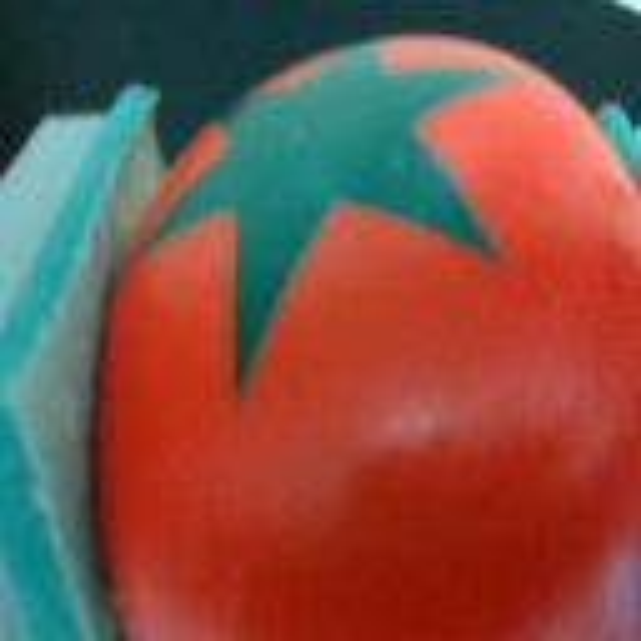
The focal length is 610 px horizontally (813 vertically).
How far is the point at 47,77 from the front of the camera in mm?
143

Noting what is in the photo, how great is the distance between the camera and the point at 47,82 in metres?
0.14

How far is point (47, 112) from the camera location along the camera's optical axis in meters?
0.14

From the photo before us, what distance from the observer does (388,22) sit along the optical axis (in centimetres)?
14.5

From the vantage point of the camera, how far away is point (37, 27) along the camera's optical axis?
13.8cm

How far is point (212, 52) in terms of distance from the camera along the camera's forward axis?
142 mm

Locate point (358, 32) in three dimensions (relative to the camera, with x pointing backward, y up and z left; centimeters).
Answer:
(-14.4, 5.2, -0.9)

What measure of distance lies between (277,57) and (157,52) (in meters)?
0.03

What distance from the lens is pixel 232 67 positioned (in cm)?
14.4

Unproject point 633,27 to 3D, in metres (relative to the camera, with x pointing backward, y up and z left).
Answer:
(-0.142, 0.052, -0.072)

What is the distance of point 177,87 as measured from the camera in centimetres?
14.4
